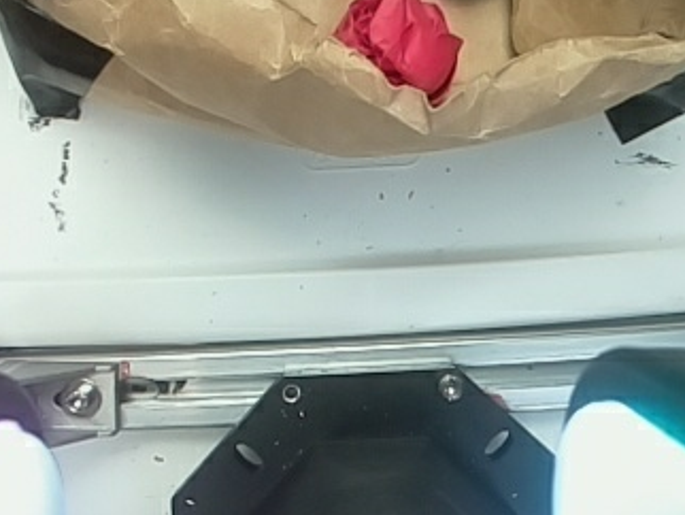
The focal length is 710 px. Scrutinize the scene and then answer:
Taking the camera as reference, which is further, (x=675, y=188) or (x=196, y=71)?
(x=675, y=188)

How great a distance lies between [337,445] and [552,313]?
9.9 centimetres

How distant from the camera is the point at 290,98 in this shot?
0.546 ft

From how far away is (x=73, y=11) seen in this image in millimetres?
169

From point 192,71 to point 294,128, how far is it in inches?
1.17

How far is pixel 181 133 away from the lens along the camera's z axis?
10.78 inches

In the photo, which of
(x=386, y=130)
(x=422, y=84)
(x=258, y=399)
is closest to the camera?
(x=386, y=130)

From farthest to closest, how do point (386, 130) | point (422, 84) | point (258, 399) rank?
1. point (258, 399)
2. point (422, 84)
3. point (386, 130)

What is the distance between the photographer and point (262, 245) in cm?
27.9

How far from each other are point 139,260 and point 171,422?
0.065 m

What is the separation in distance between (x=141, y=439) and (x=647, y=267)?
212 millimetres

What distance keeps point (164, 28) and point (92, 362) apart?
0.161m

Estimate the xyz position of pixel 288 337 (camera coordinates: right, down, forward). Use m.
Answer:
(-0.021, 0.032, 0.282)

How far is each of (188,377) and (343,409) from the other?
6.3 cm

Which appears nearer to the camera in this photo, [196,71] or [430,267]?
[196,71]

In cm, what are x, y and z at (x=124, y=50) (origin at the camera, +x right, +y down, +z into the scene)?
(-5.6, -5.3, 17.3)

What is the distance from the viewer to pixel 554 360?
0.289m

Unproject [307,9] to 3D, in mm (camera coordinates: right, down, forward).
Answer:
(-13, -99, 272)

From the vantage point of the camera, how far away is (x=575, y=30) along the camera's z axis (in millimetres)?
274

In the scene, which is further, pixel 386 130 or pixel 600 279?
pixel 600 279

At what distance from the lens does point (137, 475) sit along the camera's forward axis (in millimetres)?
283

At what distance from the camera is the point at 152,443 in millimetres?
283

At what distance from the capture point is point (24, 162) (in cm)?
27.1
